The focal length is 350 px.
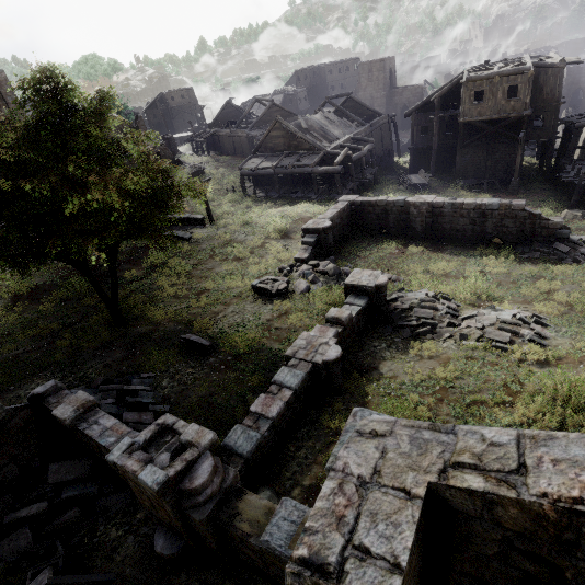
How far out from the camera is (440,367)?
1117 cm

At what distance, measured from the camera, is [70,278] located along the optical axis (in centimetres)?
1914

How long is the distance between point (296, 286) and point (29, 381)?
1127 centimetres

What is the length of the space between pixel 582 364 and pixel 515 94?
34.7 metres

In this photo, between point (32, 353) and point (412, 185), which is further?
point (412, 185)

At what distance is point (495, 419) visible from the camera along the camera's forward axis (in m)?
8.95

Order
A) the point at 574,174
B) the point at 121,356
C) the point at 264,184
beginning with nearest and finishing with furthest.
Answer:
the point at 121,356 → the point at 574,174 → the point at 264,184

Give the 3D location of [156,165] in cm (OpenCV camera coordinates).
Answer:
(-526, -489, 1380)

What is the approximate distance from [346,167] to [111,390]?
3003cm

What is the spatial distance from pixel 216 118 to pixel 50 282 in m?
45.6

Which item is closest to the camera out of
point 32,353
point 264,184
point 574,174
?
point 32,353

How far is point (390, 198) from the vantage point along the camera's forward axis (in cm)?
2238

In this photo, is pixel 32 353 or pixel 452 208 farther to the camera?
pixel 452 208

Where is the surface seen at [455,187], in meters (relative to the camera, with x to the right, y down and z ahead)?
(14.63, -9.39, 31.23)

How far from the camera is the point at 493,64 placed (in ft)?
104

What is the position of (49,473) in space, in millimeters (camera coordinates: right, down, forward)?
(-5914, 4429, 8659)

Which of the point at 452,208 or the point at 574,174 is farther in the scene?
the point at 574,174

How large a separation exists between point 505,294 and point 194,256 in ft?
56.4

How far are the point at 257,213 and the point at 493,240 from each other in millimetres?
16629

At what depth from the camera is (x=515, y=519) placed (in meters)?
2.29

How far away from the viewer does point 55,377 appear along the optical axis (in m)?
12.8

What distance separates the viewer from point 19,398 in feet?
39.8

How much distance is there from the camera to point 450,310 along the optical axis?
13968mm
